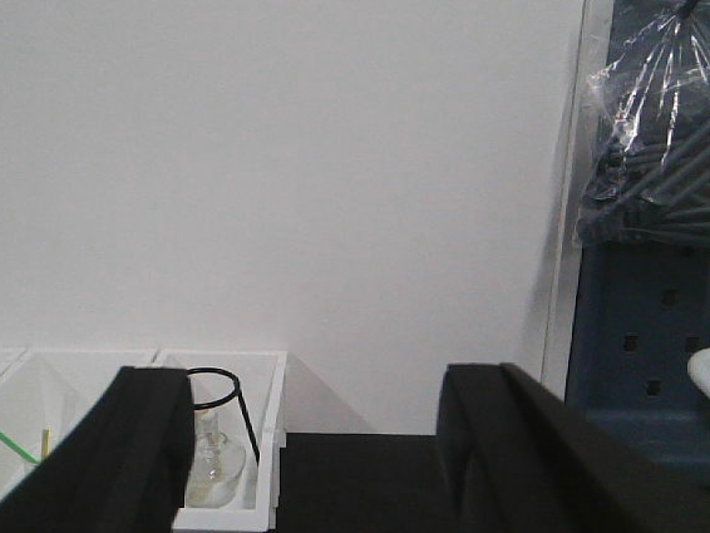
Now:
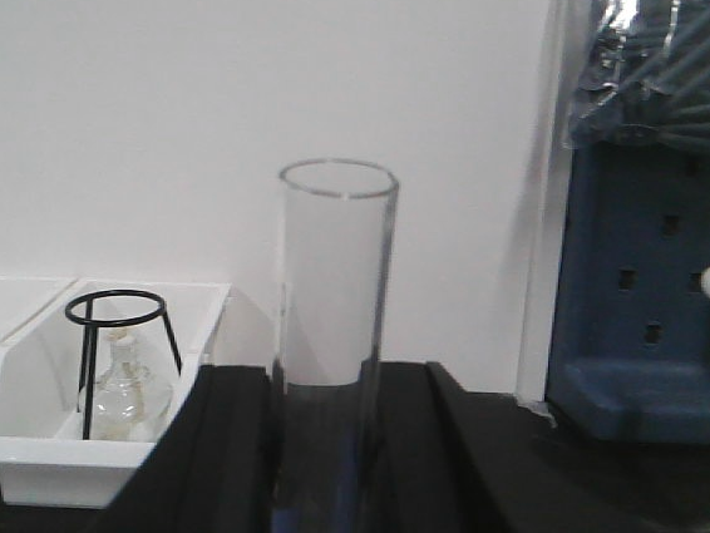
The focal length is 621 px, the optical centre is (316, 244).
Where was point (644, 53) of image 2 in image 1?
[642, 169]
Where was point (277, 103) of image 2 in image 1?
[326, 200]
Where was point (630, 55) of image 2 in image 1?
[630, 171]
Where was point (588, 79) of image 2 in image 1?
[595, 189]
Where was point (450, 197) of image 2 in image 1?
[476, 274]
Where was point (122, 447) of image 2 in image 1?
[222, 514]
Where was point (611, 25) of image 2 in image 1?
[615, 146]
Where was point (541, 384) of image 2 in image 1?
hidden
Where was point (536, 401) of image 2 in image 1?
hidden
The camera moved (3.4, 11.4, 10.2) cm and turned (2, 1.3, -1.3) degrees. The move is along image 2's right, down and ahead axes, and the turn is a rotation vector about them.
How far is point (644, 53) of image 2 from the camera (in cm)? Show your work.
Same point in image 1: (642, 169)
Lens distortion: small
Corrected for the turn = (642, 169) rotated by (-2, -1.3, 1.3) degrees = (625, 199)
Parallax in y = 199 - 53 = 146 px
Pixels from centre = 199 - 244 = -45 px
Depth = (focal length × move down - pixels from centre × move ahead) / parallax = (621 × 11.4 - (-45) × 10.2) / 146 = (7079.4 - (-459)) / 146 = 7538.4 / 146 = 51.6 cm
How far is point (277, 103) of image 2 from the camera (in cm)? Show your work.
Same point in image 1: (326, 200)
Lens distortion: small
Corrected for the turn = (326, 200) rotated by (-2, -1.3, 1.3) degrees = (313, 222)
Parallax in y = 222 - 103 = 119 px
Pixels from centre = 222 - 244 = -22 px
Depth = (focal length × move down - pixels from centre × move ahead) / parallax = (621 × 11.4 - (-22) × 10.2) / 119 = (7079.4 - (-224.4)) / 119 = 7303.8 / 119 = 61.4 cm
